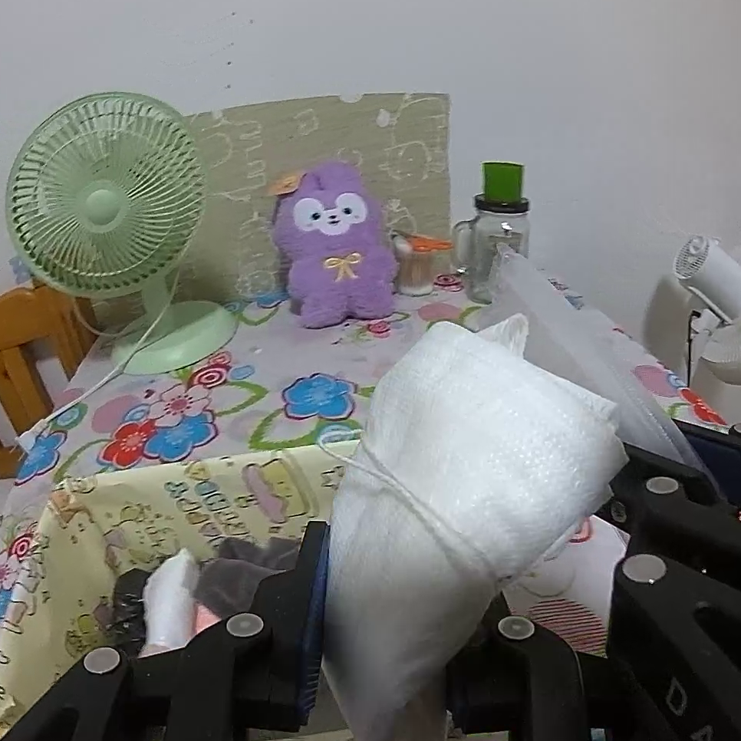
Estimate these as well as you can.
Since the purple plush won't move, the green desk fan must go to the right in the image to meet it.
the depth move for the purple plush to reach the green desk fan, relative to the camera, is closer
